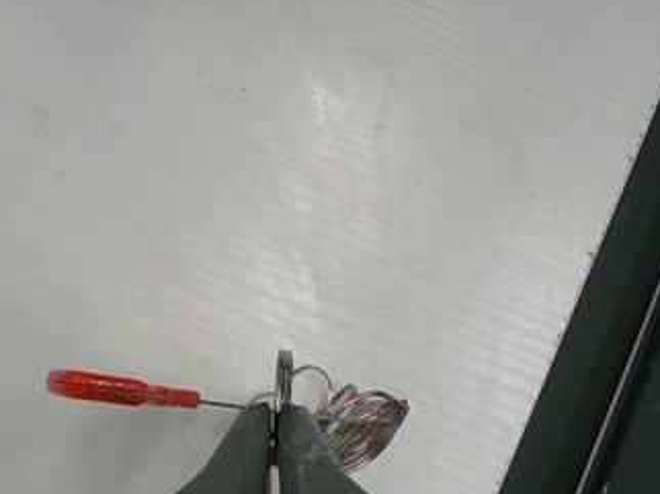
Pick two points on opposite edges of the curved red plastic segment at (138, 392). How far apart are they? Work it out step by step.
Physical size ≈ 5.8 cm
Endpoints: (47, 380), (200, 401)
Size in pixels = sqrt((200 - 47)^2 + (401 - 380)^2) = 154 px
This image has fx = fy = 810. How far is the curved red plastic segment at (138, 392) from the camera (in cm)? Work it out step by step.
Distance from the camera = focal length * physical size / size in pixels = 810 * 5.8 / 154 = 30.5 cm
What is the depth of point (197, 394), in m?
0.311
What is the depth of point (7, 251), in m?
0.311
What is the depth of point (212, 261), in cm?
31.6
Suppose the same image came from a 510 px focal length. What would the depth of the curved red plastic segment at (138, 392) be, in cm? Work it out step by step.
Distance from the camera = focal length * physical size / size in pixels = 510 * 5.8 / 154 = 19.2 cm
